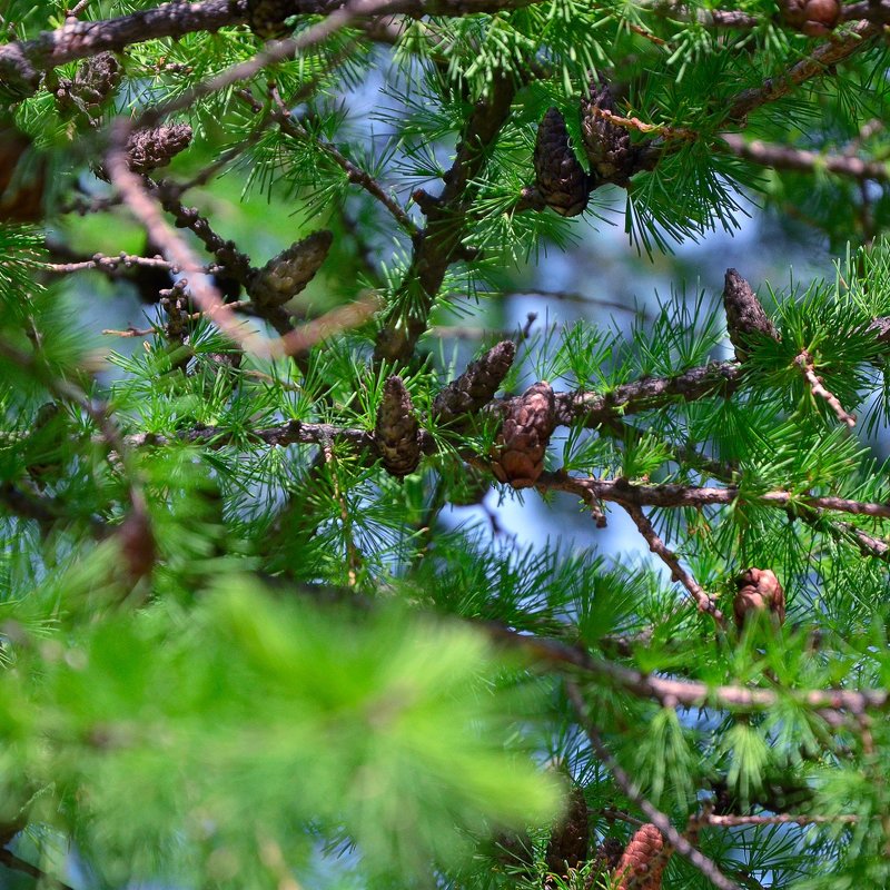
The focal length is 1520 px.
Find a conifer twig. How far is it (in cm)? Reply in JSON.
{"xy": [673, 563], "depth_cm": 41.8}
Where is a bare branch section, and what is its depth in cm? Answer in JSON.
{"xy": [443, 226], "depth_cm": 48.7}
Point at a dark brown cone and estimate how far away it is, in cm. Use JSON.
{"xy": [559, 167], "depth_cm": 43.1}
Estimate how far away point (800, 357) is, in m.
0.414
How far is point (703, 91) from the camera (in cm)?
41.9
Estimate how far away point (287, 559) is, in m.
0.396
